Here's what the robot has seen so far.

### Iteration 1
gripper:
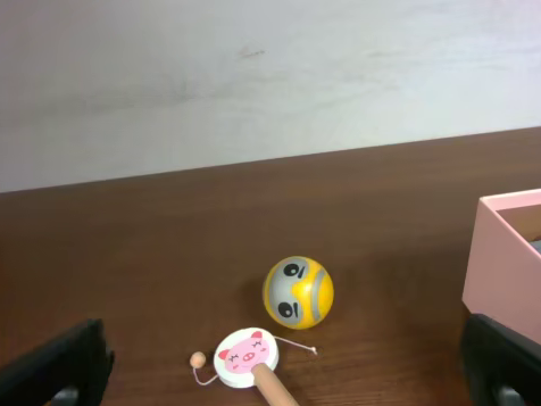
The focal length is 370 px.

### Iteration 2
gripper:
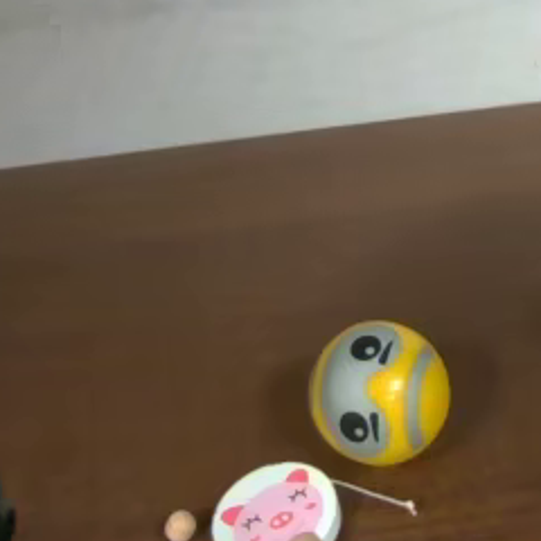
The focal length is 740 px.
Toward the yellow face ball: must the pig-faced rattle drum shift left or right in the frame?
right
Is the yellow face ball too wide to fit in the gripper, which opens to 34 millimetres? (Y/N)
Y
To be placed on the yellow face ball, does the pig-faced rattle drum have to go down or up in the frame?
up
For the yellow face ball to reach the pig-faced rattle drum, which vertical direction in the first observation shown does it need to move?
down
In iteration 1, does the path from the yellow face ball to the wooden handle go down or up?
down
